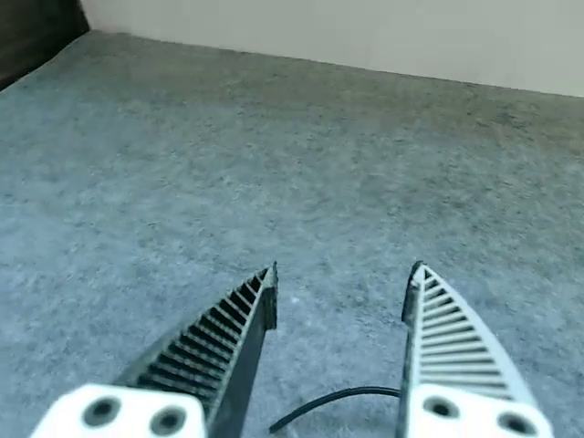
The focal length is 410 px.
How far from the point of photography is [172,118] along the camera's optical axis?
411mm

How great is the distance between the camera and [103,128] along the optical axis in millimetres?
397

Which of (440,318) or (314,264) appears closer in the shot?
(440,318)

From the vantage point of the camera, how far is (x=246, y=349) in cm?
10.4

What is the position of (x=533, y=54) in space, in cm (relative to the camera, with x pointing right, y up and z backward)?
(23.1, 15.8, -39.7)

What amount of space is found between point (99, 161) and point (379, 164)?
0.798ft

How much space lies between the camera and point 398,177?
1.144 feet

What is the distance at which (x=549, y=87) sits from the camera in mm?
409

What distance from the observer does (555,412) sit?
212mm

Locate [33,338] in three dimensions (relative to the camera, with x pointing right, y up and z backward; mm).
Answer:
(-150, -70, -239)

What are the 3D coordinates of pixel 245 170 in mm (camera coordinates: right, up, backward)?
(-40, 41, -353)

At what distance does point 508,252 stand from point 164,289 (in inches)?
9.29

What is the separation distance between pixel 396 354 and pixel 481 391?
16.2 centimetres

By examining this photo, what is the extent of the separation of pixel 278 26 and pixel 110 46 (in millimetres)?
233

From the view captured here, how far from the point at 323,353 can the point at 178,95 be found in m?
0.327

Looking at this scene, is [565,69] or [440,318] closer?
[440,318]

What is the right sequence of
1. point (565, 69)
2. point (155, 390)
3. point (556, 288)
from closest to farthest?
point (155, 390) < point (556, 288) < point (565, 69)

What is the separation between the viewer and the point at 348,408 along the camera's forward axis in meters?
0.213

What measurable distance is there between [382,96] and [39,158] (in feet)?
1.113

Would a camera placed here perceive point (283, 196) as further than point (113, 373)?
Yes

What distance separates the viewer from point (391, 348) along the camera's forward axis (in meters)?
0.236

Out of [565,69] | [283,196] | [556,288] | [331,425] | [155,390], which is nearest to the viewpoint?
[155,390]

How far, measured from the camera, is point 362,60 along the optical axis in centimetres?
45.6
